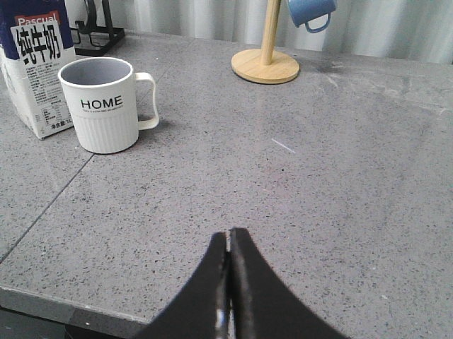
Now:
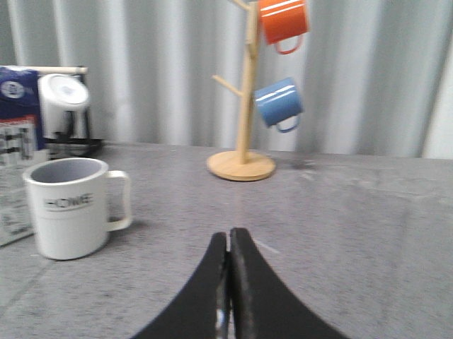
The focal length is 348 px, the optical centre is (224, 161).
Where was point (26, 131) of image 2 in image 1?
[52, 28]
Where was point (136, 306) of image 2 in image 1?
[168, 199]
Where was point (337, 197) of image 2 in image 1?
[359, 106]
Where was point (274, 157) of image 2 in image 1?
[300, 57]
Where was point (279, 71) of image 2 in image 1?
out of view
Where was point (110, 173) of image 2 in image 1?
[136, 75]
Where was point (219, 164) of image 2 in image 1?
[242, 64]
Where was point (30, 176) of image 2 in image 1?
[62, 77]
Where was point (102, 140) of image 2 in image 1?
[123, 29]
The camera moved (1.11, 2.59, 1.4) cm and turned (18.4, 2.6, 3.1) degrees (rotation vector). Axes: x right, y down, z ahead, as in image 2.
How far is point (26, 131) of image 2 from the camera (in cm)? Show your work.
Same point in image 1: (52, 28)
Lens distortion: small
Without the rotation = (52, 28) rotated by (-18.4, -2.6, -3.1) degrees = (40, 153)
Parallax in y = 153 - 131 = 22 px
Pixels from centre = 153 - 161 = -8 px
Depth = (focal length * move down - pixels from centre * move ahead) / parallax = (348 * 2.59 - (-8) * 1.4) / 22 = (901.32 - (-11.2)) / 22 = 912.52 / 22 = 41.5 cm
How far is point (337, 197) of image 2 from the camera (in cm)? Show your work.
Same point in image 1: (359, 106)
Lens distortion: small
Without the rotation = (359, 106) rotated by (-18.4, -2.6, -3.1) degrees = (341, 212)
Parallax in y = 212 - 197 = 15 px
Pixels from centre = 212 - 161 = 51 px
Depth = (focal length * move down - pixels from centre * move ahead) / parallax = (348 * 2.59 - 51 * 1.4) / 15 = (901.32 - 71.4) / 15 = 829.92 / 15 = 55.3 cm
